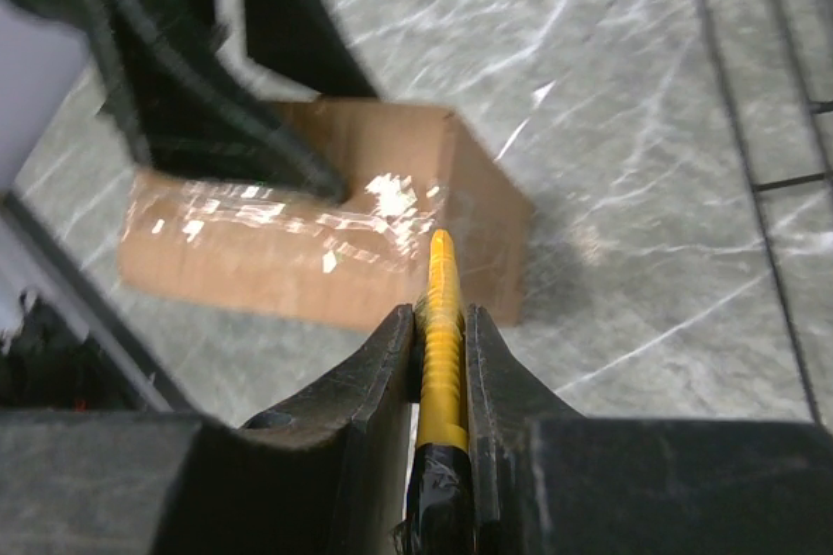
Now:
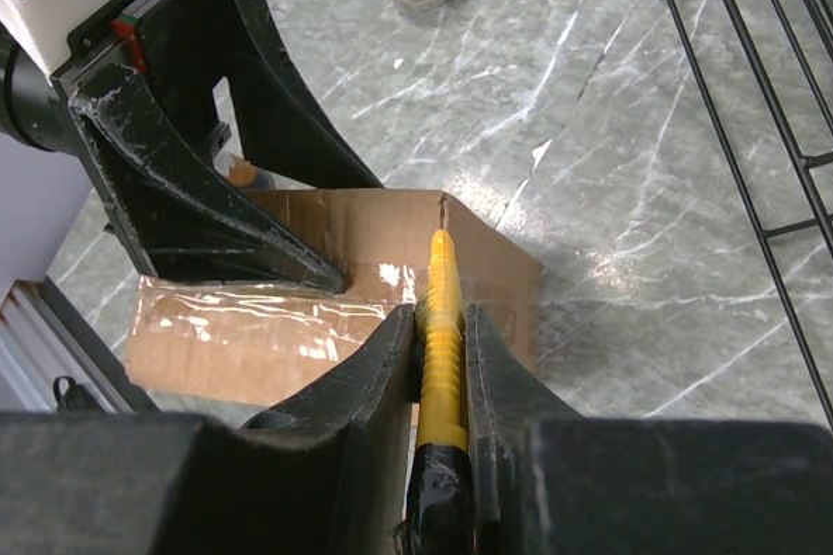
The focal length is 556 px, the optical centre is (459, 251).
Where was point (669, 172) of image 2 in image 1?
[668, 122]
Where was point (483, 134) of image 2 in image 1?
[484, 71]
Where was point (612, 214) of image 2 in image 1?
[609, 160]
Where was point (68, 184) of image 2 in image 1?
[38, 92]
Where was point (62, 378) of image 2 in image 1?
[29, 290]
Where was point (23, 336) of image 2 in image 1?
out of view
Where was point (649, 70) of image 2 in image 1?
[658, 20]
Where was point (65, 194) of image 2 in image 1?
[35, 102]
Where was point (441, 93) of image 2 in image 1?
[444, 26]
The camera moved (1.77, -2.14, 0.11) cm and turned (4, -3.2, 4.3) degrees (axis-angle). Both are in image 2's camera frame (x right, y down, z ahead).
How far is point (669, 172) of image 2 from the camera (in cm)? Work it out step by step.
Same point in image 1: (668, 122)
Lens distortion: small
Without the rotation = (668, 122) rotated by (-4, 3.2, -4.3) degrees = (692, 143)
Parallax in y = 143 - 172 = -29 px
Pixels from centre = 143 - 251 = -108 px
Depth = (focal length · move down - pixels from centre · move ahead) / parallax = (556 · (-2.14) - (-108) · 0.11) / (-29) = (-1189.84 - (-11.88)) / (-29) = -1177.96 / (-29) = 40.6 cm
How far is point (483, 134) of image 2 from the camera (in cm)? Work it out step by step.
Same point in image 1: (484, 71)
Lens distortion: small
Without the rotation = (484, 71) rotated by (-4, 3.2, -4.3) degrees = (502, 110)
Parallax in y = 110 - 134 = -24 px
Pixels from centre = 110 - 251 = -141 px
Depth = (focal length · move down - pixels from centre · move ahead) / parallax = (556 · (-2.14) - (-141) · 0.11) / (-24) = (-1189.84 - (-15.51)) / (-24) = -1174.33 / (-24) = 48.9 cm
